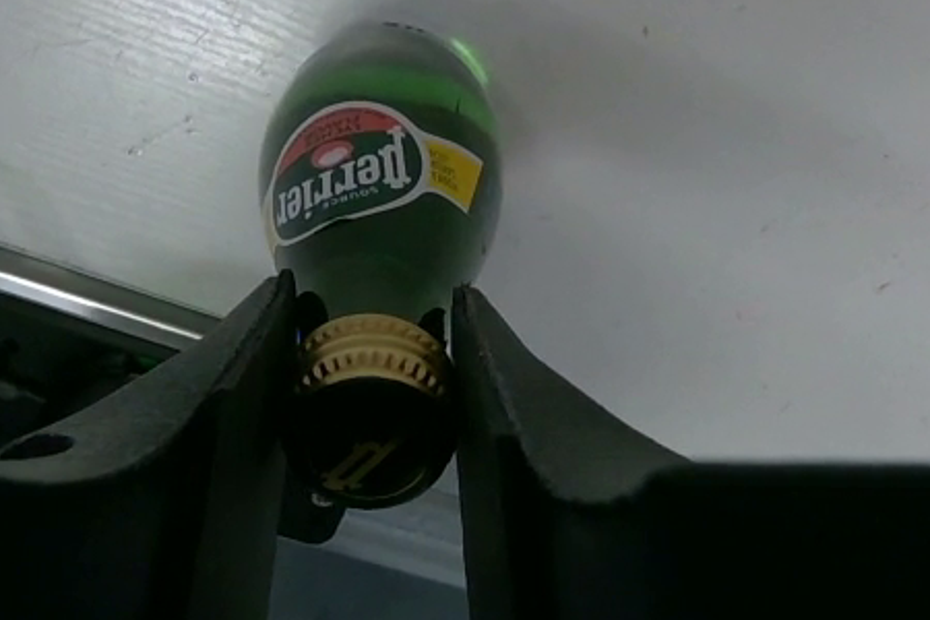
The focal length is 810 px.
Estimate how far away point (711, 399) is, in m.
0.346
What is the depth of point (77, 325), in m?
0.316
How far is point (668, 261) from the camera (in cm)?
31.9
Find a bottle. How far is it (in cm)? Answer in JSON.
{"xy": [379, 182], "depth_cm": 17.0}
